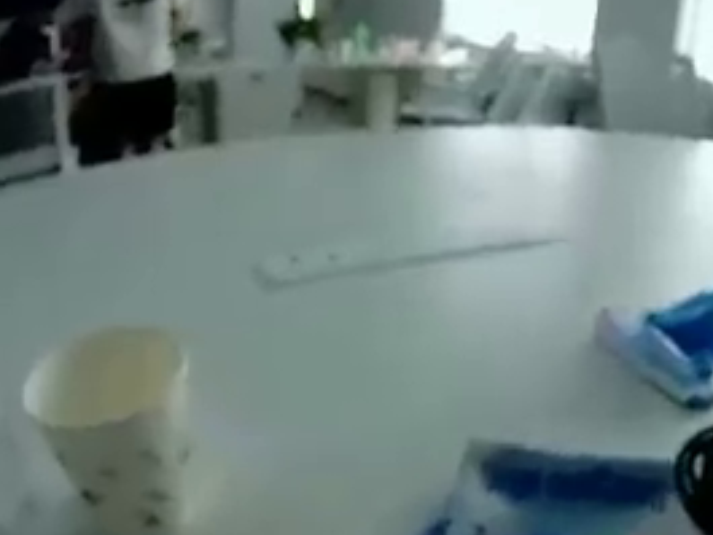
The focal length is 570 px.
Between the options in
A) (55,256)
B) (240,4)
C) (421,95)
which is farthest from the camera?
(240,4)

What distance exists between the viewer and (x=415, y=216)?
61.8 cm

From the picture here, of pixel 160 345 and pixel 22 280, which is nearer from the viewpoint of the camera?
pixel 160 345

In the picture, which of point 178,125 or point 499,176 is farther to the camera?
point 178,125

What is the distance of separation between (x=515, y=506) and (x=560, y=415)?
0.305ft

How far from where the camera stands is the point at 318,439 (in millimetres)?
289

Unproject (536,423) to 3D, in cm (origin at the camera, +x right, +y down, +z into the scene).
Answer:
(10.0, 8.5, 29.7)

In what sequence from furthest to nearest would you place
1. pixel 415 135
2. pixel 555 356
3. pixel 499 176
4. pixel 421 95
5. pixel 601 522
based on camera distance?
pixel 421 95, pixel 415 135, pixel 499 176, pixel 555 356, pixel 601 522

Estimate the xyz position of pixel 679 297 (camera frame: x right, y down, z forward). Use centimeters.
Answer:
(28.5, 1.6, 45.1)

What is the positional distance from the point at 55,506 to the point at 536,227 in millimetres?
524

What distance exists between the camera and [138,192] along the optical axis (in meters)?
0.752

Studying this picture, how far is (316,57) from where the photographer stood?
3361 mm

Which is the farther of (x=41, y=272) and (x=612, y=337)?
(x=41, y=272)

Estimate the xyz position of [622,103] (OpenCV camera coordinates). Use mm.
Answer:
(683, -468, 1371)

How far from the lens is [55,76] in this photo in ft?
6.324

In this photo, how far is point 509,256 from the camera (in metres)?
0.519

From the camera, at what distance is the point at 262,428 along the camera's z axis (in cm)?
29.9

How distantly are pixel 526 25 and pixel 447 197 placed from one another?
3355mm

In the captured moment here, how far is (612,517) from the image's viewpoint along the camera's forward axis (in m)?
0.217

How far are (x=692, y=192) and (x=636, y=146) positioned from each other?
372 millimetres

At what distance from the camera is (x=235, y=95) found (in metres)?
2.917

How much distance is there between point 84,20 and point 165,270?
7.543ft

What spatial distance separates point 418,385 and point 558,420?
85 millimetres
